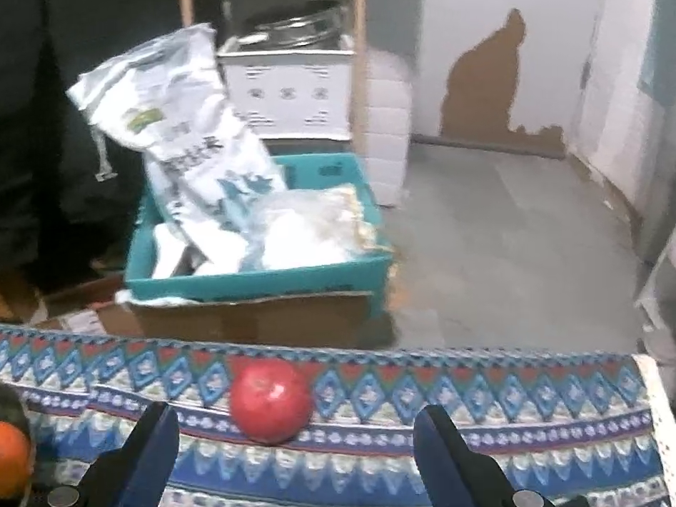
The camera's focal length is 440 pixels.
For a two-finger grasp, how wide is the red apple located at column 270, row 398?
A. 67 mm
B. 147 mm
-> A. 67 mm
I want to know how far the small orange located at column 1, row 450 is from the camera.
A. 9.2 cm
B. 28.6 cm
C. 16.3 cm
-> B. 28.6 cm
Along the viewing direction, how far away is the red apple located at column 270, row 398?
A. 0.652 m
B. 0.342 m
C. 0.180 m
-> B. 0.342 m
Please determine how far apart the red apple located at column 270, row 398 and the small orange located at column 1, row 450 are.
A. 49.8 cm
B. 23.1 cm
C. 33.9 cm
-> B. 23.1 cm
